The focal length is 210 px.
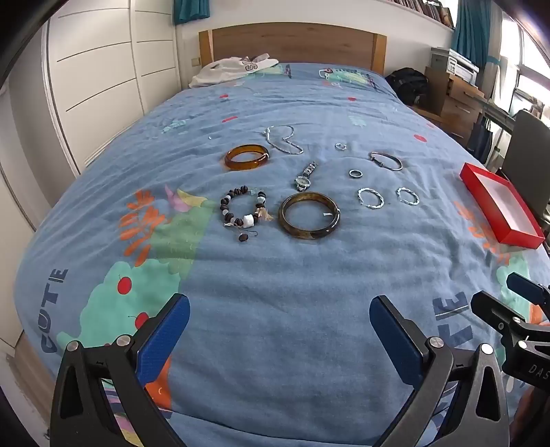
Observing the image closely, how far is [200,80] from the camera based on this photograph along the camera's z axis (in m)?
1.065

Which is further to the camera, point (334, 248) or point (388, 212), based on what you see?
point (388, 212)

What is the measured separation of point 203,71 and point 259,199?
1.501m

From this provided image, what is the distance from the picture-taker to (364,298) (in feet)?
0.614

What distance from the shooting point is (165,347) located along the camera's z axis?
0.241ft

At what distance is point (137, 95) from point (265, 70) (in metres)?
0.893

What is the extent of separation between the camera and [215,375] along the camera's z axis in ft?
0.482

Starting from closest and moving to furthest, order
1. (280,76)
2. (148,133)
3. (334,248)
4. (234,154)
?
(334,248), (234,154), (148,133), (280,76)

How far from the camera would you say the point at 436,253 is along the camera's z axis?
215 mm

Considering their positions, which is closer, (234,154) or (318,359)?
(318,359)

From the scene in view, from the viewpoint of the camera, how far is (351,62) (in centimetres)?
123.6

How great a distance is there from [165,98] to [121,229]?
1694 mm

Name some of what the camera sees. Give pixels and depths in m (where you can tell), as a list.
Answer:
- dark brown bangle (309,216)
- silver chain (284,139)
- beaded bracelet (243,210)
- white garment (234,71): 1.066 m
- wooden headboard (292,43)
- black bag (409,84): 1.120 m

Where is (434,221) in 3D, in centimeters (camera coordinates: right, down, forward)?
(22.1, -1.8, 24.4)

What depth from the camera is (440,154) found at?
0.414 m

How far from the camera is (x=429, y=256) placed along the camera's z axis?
0.212m

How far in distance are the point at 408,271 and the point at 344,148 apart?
0.270 meters

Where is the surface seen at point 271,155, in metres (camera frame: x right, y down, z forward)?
(-0.014, -0.137, 0.352)
